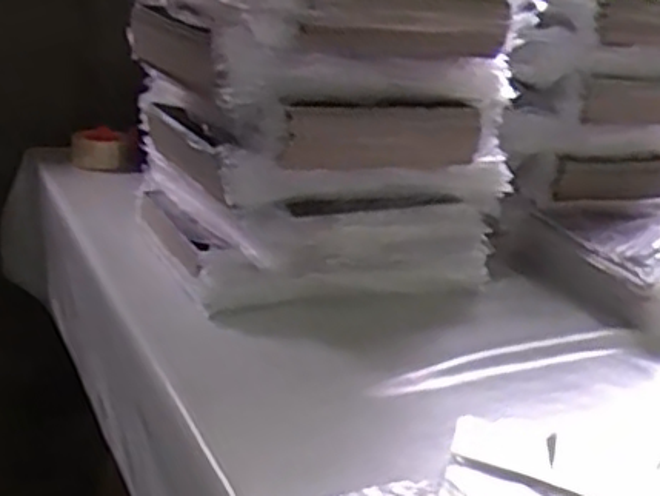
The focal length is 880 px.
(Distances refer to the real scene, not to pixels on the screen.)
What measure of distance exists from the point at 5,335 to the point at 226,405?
2.900 ft

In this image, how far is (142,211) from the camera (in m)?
1.16

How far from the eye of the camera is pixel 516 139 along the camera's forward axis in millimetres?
1296

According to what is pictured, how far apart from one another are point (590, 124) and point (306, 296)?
1.871 ft

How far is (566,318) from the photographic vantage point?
106.0cm

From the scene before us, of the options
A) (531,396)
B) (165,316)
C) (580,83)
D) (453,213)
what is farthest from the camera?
(580,83)

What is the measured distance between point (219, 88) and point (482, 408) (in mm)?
413

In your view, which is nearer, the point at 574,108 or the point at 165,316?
the point at 165,316

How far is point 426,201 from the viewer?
1046 millimetres

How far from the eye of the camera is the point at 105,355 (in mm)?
1048

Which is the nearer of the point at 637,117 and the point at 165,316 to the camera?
the point at 165,316

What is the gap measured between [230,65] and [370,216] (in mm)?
253

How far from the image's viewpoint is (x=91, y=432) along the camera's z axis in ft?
5.75

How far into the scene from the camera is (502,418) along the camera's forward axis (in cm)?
82.9

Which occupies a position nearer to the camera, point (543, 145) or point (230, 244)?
point (230, 244)

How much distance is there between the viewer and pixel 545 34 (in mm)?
1264

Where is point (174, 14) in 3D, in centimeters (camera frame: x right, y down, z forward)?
(-18.5, -27.7, 103.8)

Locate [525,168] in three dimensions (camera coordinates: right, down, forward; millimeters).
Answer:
(294, -119, 1323)

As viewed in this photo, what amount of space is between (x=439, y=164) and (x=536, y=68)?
1.166ft

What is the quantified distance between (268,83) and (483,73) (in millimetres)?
252

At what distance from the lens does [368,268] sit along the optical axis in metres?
1.04

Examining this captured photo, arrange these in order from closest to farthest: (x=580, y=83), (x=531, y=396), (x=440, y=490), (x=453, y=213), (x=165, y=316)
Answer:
(x=440, y=490) < (x=531, y=396) < (x=165, y=316) < (x=453, y=213) < (x=580, y=83)

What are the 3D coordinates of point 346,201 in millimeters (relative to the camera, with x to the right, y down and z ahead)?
(19, -53, 994)
